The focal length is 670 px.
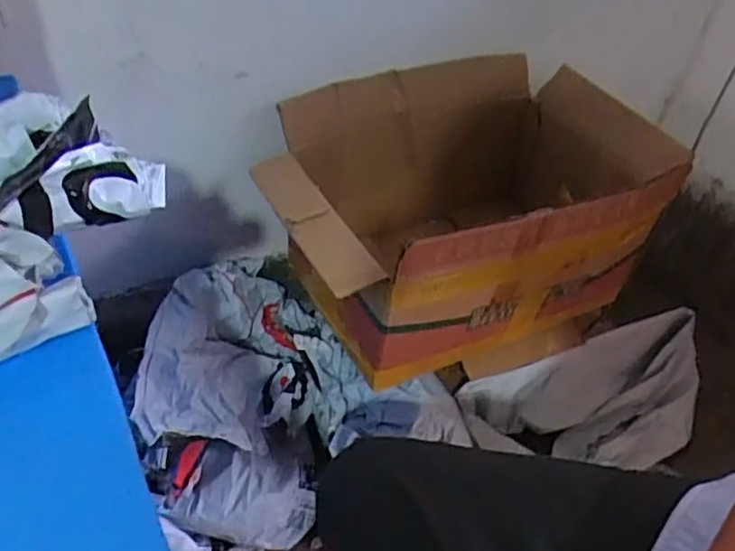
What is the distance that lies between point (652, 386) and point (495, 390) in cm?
32.0

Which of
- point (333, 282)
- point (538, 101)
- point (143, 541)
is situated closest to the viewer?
point (143, 541)

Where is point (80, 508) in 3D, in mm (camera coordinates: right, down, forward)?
(-149, 121, 345)

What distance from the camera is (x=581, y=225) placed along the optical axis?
2.519ft

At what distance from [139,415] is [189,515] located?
16.4cm

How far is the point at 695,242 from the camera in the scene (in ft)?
4.205

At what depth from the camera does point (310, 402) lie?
40.17 inches

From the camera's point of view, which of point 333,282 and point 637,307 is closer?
point 333,282

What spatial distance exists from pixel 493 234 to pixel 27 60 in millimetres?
559

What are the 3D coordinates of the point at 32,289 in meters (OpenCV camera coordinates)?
(-0.202, 0.008, 0.401)

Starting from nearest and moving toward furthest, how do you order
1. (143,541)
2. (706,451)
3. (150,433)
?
(143,541)
(150,433)
(706,451)

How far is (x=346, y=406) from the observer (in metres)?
1.035

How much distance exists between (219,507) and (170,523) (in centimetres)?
6.7

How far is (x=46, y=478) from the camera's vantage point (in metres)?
0.355

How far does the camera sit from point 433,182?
1090mm

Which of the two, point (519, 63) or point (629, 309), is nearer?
point (519, 63)

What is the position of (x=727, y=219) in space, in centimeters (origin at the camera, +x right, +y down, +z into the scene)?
(66.5, -10.4, 123.1)

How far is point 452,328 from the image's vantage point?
31.97 inches

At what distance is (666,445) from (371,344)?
1.985 feet

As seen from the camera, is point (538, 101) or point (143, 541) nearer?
point (143, 541)

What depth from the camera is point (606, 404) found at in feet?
3.706

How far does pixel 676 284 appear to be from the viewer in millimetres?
1307

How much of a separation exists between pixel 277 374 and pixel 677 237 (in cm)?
83.8
